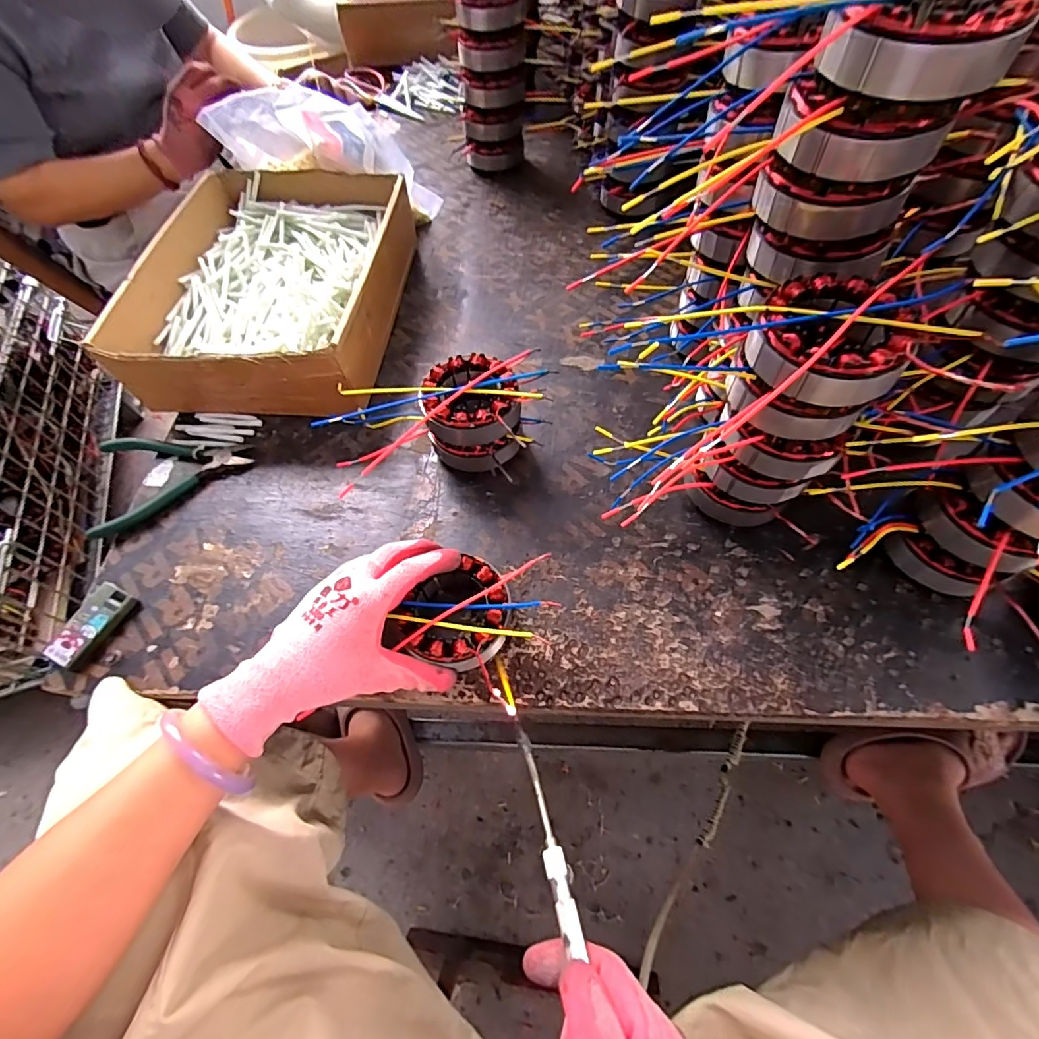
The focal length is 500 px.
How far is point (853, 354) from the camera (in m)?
0.287
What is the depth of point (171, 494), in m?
0.480
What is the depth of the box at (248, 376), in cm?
56.1
